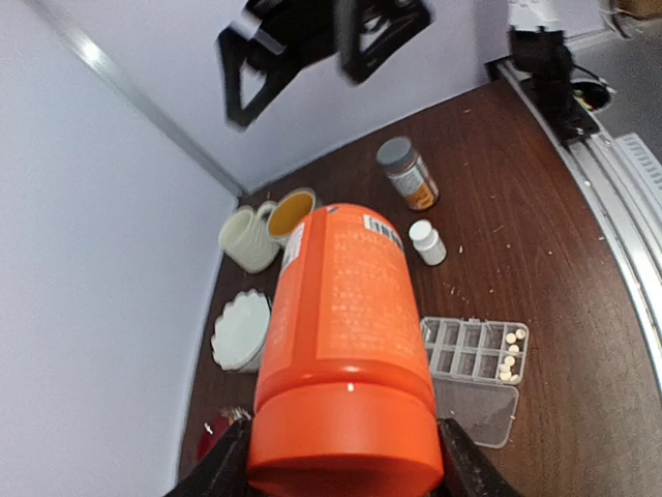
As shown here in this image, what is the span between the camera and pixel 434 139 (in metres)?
0.597

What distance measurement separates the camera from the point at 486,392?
12.79 inches

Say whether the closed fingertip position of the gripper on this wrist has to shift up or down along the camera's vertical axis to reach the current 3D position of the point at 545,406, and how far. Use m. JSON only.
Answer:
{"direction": "down", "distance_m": 0.093}

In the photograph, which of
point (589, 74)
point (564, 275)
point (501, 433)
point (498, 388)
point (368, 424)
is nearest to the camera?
point (368, 424)

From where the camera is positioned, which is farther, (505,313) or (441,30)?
(441,30)

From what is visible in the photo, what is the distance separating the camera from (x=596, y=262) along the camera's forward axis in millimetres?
327

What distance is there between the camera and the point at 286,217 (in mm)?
517

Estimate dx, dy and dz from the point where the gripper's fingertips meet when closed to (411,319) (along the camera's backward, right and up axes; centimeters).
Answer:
(-1.0, 2.0, 3.5)

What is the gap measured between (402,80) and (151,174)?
0.594m

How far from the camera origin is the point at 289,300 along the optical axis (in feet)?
0.343

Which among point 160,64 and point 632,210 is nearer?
point 632,210

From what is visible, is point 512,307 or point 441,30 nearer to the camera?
point 512,307

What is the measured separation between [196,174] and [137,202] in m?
0.211

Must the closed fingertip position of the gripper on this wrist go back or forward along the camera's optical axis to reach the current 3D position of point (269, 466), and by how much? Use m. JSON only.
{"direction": "back", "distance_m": 0.028}

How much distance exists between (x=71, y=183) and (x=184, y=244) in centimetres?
29.0

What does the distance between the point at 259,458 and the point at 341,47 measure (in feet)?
0.535

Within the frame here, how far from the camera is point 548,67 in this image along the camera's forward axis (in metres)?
0.376

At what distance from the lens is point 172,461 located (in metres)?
0.523

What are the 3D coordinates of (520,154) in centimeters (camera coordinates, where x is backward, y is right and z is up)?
(-46.9, 27.5, 15.9)

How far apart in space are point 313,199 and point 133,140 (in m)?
0.519

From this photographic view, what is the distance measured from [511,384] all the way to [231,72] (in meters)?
0.373

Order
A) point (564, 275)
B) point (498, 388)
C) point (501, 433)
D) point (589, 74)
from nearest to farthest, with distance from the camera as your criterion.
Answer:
1. point (501, 433)
2. point (498, 388)
3. point (564, 275)
4. point (589, 74)

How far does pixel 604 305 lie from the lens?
0.298m

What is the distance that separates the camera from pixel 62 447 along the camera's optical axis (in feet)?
1.207

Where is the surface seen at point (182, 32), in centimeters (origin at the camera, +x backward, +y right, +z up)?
(-58.2, -33.7, 48.1)

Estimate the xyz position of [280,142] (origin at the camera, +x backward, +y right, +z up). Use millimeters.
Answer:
(-819, -148, 287)

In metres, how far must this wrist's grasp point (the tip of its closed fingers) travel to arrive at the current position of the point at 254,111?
0.203
